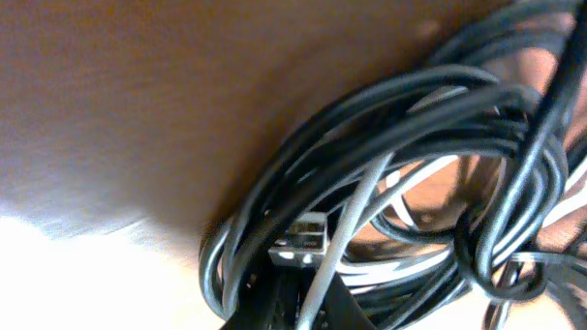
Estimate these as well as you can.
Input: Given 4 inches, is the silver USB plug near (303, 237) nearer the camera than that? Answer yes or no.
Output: yes
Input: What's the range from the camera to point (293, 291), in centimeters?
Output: 7.4 centimeters from the camera.
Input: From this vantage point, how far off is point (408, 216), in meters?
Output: Somewhere near 0.113 meters.
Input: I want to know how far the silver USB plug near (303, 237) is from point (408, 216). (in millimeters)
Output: About 51 millimeters, straight-line.
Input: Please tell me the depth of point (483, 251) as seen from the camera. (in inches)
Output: It's 4.3 inches away.
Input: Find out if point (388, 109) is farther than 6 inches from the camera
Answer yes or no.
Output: no
